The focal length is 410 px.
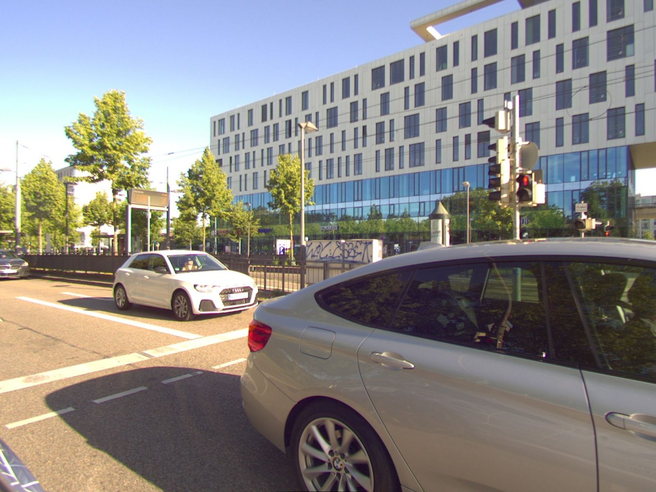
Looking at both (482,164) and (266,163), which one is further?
(266,163)

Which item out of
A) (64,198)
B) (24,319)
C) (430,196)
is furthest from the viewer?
(430,196)

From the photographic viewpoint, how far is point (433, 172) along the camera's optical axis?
154ft

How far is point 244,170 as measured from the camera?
225 feet

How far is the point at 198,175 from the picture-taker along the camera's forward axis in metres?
32.7

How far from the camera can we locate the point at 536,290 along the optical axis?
1.76m

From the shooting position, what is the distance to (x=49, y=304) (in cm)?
1177

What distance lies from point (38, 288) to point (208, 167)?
18.2 m

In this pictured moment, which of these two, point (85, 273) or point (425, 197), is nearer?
point (85, 273)

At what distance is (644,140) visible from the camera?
116 feet

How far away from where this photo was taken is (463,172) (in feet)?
148

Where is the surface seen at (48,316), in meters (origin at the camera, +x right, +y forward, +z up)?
(-6.50, 9.43, -1.59)

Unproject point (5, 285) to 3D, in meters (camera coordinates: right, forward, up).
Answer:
(-14.83, 18.62, -1.75)

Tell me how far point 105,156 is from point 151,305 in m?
12.7

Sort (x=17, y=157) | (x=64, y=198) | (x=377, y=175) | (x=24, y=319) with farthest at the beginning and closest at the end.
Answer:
(x=377, y=175) > (x=17, y=157) > (x=64, y=198) > (x=24, y=319)

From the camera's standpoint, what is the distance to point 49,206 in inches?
942

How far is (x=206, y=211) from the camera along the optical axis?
33.5m

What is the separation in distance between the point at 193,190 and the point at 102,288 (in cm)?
1839

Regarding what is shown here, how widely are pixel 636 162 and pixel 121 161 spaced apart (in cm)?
4783

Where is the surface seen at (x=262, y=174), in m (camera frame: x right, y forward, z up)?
(-10.56, 65.48, 11.11)

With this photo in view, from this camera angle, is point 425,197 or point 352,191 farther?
point 352,191

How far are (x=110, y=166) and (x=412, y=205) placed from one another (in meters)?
36.8

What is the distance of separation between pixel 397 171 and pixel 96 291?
132 ft
